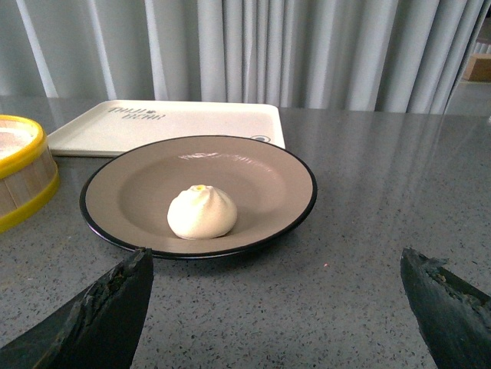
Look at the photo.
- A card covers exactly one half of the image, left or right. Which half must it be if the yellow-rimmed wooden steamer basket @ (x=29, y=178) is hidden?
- Left
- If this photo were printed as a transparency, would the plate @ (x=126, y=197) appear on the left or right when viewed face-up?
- Left
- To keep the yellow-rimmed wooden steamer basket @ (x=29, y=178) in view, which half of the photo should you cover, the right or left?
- Right
